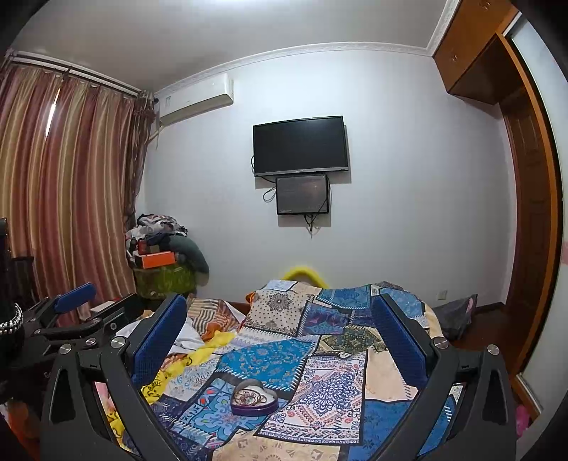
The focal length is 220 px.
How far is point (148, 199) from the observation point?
2.114 metres

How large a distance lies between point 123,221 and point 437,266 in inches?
113.79

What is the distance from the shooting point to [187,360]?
1.995 feet

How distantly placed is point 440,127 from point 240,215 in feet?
6.266

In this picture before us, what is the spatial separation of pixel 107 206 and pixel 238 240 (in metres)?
1.287

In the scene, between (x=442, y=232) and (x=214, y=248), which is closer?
(x=442, y=232)

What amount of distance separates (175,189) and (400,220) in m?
2.056

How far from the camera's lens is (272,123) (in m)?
1.611

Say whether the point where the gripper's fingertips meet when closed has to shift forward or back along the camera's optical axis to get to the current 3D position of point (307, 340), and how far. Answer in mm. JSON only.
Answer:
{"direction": "forward", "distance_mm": 544}

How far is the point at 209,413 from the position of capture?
1.094ft

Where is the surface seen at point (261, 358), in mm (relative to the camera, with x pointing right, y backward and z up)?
(-43, -540, -345)

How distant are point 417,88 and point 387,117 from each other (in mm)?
493

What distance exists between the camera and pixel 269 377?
0.467 m

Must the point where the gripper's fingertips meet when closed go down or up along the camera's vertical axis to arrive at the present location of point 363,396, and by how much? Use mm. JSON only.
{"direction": "down", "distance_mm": 291}

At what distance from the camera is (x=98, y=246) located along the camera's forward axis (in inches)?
56.36

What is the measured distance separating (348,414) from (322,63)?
2239 mm

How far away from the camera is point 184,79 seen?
1.816 m

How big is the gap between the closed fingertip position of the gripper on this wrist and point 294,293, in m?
0.861

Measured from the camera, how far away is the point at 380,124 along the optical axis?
1449 mm

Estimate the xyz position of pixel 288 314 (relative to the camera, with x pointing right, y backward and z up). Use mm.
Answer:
(48, -845, -323)

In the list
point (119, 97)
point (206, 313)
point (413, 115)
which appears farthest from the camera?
point (119, 97)

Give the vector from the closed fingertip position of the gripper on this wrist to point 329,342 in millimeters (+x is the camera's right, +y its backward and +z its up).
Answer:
(169, -506, -312)

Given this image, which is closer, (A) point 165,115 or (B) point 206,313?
(B) point 206,313

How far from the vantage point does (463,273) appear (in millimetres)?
1363

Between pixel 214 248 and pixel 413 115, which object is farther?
pixel 214 248

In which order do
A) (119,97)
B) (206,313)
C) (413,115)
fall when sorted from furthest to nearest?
(119,97) → (413,115) → (206,313)

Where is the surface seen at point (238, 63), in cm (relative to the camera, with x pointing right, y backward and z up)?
(-37.4, -166.2, 169.7)
